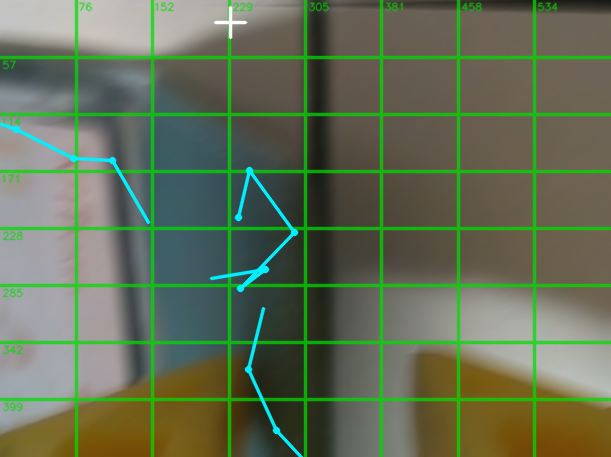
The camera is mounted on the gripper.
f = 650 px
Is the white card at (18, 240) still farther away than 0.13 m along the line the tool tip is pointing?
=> no
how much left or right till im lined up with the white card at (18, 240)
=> left 0.069 m
